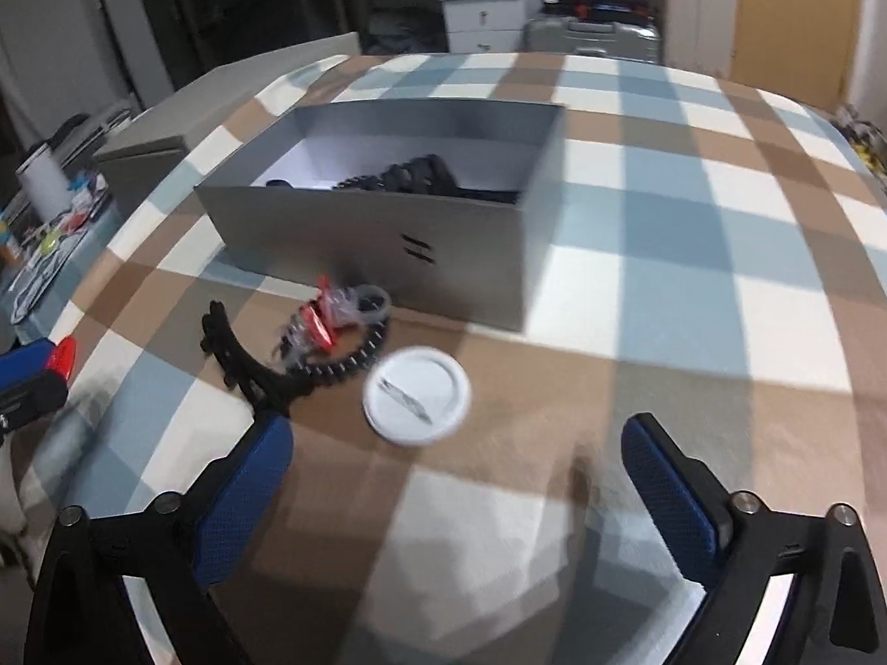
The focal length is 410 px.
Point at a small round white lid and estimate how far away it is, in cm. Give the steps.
Pixel: (418, 390)
Opposite edges: (367, 418), (465, 373)
Apparent size = sqrt((465 - 367)^2 + (418 - 373)^2) = 108 px
Actual size: about 4.2 cm
Depth = focal length * actual size / apparent size = 410 * 4.2 / 108 = 15.9 cm
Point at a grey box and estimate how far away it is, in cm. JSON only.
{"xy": [455, 257], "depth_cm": 15.1}
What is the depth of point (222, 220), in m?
0.191
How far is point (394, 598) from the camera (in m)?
0.105
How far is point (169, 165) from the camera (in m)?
0.380
